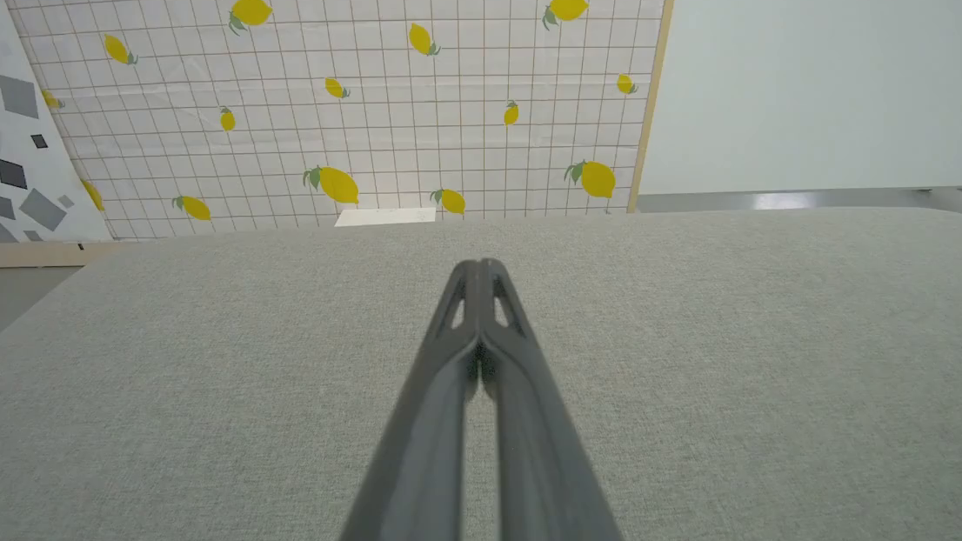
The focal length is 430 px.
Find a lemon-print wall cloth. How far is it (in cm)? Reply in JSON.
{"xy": [444, 85], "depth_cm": 88.4}
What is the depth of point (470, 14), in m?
0.816
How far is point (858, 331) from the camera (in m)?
0.308
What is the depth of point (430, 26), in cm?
82.6
